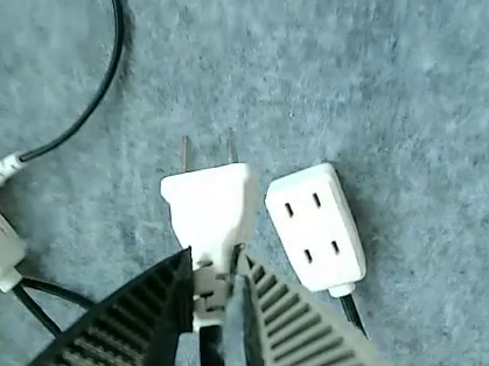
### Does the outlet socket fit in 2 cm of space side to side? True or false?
False.

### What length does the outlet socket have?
5.8 cm.

